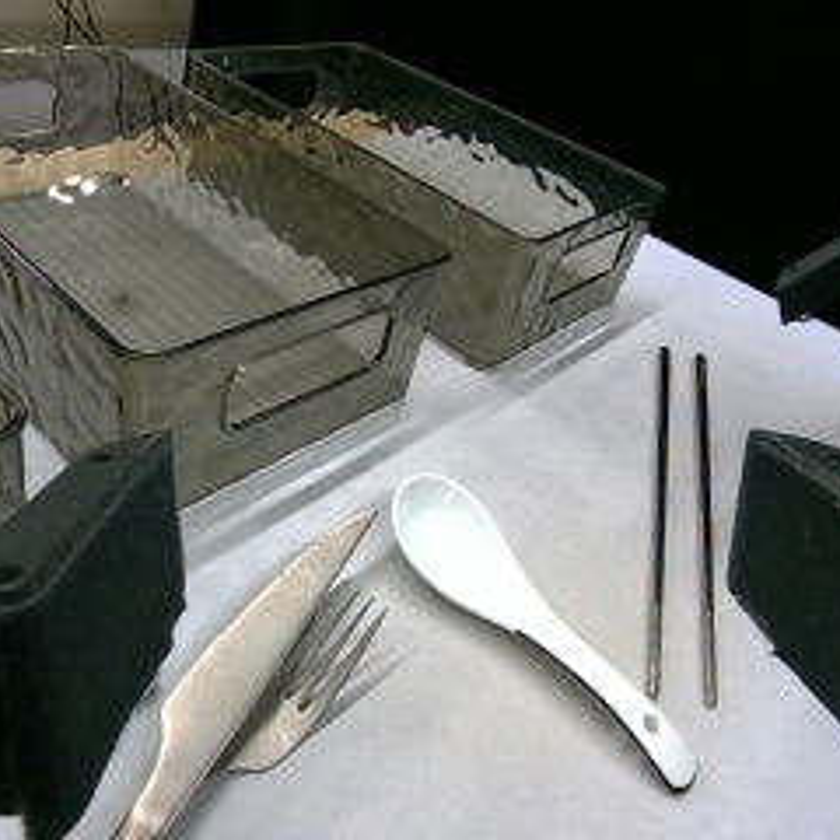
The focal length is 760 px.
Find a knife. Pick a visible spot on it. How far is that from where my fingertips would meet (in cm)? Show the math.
Where the fingertips would meet: at (463, 470), depth ≈ 11.4 cm
Knife: at (211, 701), depth ≈ 20.9 cm
Forward = object depth - fingertip depth = 20.9 - 11.4 = 9.5 cm
Right of the fingertips ≈ -6.1 cm
Down from the fingertips ≈ 7.0 cm
Distance = √(forward² + right² + down²) = √(9.5² + (-6.1)² + 7.0²) = 13.3 cm
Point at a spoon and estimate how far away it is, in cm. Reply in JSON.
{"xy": [453, 544], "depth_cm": 28.1}
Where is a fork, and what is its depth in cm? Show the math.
Pixel: (309, 680)
Opposite edges: (249, 770), (353, 612)
Size in the image = √((353 - 249)² + (770 - 612)²) = 189 px
Actual size ≈ 6.2 cm
Distance from the camera = focal length × actual size / size in the image = 760 × 6.2 / 189 = 24.9 cm
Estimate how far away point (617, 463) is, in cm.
35.9
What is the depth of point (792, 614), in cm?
8.7
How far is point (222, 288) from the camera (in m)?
0.398
